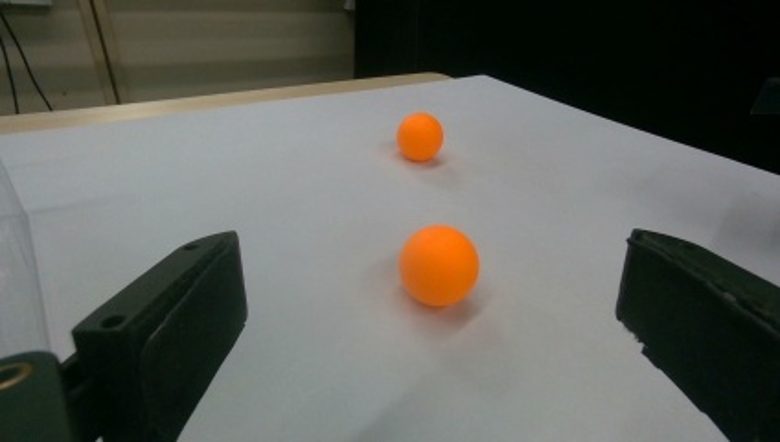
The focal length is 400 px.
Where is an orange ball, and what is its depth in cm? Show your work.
Pixel: (440, 258)
Endpoints: (439, 225), (439, 306)
Size in the image = 306 - 225 = 81 px
True size ≈ 3.9 cm
Distance from the camera = focal length * true size / size in the image = 400 * 3.9 / 81 = 19.3 cm
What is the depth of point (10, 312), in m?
0.145
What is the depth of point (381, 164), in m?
0.333
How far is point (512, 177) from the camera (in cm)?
34.6
